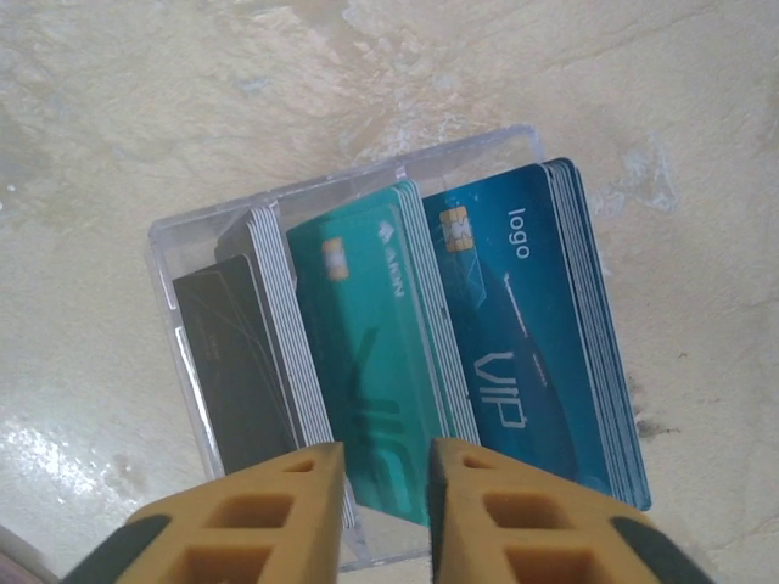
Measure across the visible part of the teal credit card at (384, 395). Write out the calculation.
Physical span: about 8.6 cm
Opposite edges: (338, 211), (416, 522)
Apparent span = sqrt((416 - 338)^2 + (522 - 211)^2) = 321 px
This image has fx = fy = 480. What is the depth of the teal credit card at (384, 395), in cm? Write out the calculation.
Distance = focal length * physical span / apparent span = 480 * 8.6 / 321 = 12.9 cm
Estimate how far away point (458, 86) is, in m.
0.178
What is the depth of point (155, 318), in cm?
16.9
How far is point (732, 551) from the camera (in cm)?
19.7
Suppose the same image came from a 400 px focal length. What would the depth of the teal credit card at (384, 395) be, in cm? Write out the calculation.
Distance = focal length * physical span / apparent span = 400 * 8.6 / 321 = 10.7 cm
